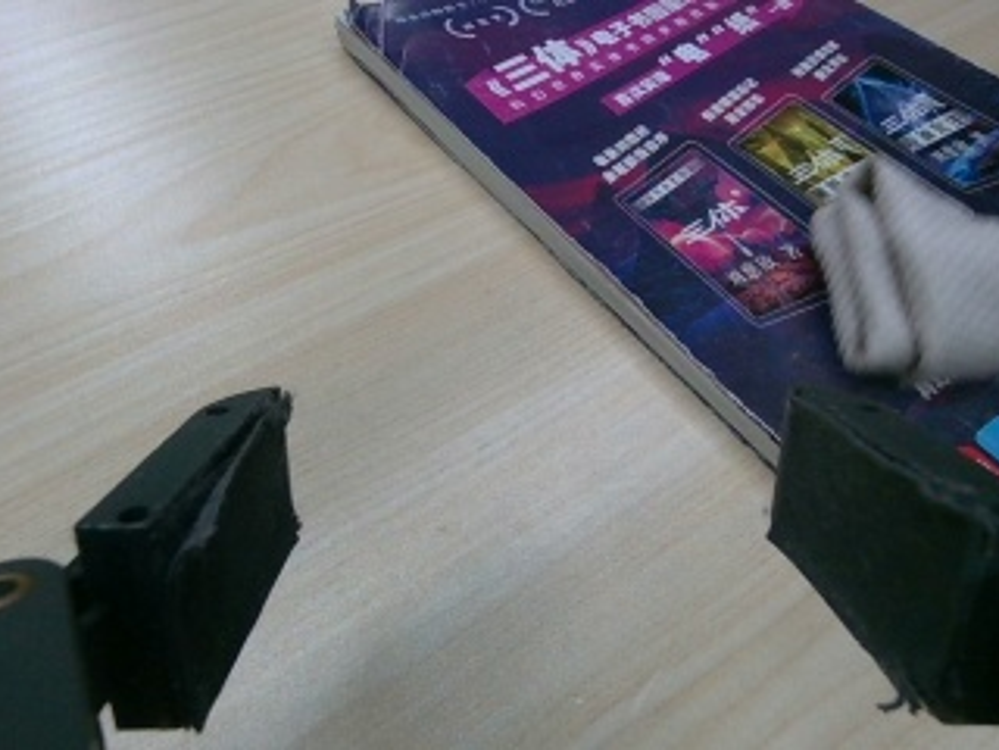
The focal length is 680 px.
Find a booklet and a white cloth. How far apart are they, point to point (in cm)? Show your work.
Booklet: at (663, 123), depth ≈ 21.8 cm
White cloth: at (956, 285), depth ≈ 15.0 cm
Gap in the image plane ≈ 7.7 cm
Depth gap = 21.8 - 15.0 = 6.8 cm
Straight-line distance = √(gap in the image plane² + depth gap²) = √(7.7² + 6.8²) = 10.3 cm
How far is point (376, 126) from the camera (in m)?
0.223
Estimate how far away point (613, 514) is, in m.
0.150
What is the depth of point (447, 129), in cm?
21.1
